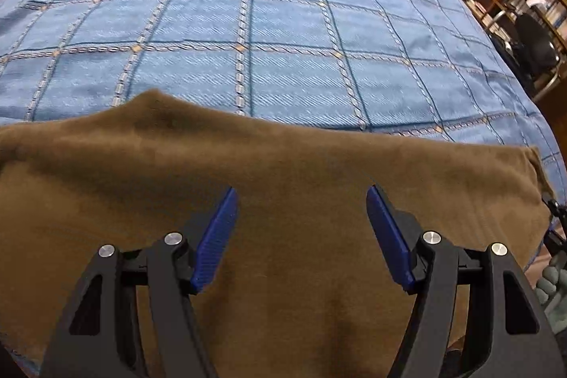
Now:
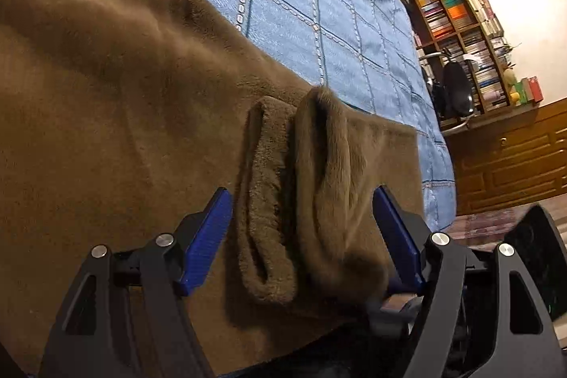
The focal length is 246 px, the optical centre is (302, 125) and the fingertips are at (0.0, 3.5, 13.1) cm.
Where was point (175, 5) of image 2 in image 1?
[154, 117]
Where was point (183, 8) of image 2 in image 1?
[162, 118]
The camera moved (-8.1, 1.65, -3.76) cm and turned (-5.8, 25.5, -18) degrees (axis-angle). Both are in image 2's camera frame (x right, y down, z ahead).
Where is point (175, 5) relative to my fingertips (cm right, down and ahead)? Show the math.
Match in image 1: (154, 117)
Lens distortion: noticeable, but triangulation still works here
Corrected for the turn = (154, 117) rotated by (5.8, -25.5, 18) degrees = (-52, -15)
Shift in x = -52 - 175 = -227 px
Pixels from centre = -52 - 302 = -354 px
Depth = (focal length * move right - pixels from centre * move ahead) / shift = (246 * (-8.1) - (-354) * (-3.76)) / (-227) = (-1992.6 - 1331.04) / (-227) = -3323.64 / (-227) = 14.6 cm
Right of the camera: about -9.2 cm
Down from the camera: about -8.7 cm
Offset = (right, down, depth) - fingertips = (-9.2, -8.7, 14.6) - (0.0, 3.5, 13.1) = (-9.2, -12.2, 1.5) cm
Between the fingers? no
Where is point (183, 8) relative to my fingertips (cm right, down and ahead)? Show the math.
Match in image 1: (162, 118)
Lens distortion: noticeable, but triangulation still works here
Corrected for the turn = (162, 118) rotated by (5.8, -25.5, 18) degrees = (-34, -7)
Shift in x = -34 - 183 = -217 px
Pixels from centre = -34 - 302 = -336 px
Depth = (focal length * move right - pixels from centre * move ahead) / shift = (246 * (-8.1) - (-336) * (-3.76)) / (-217) = (-1992.6 - 1263.36) / (-217) = -3255.96 / (-217) = 15.0 cm
Right of the camera: about -8.7 cm
Down from the camera: about -8.6 cm
Offset = (right, down, depth) - fingertips = (-8.7, -8.6, 15.0) - (0.0, 3.5, 13.1) = (-8.7, -12.1, 1.9) cm
Between the fingers? no
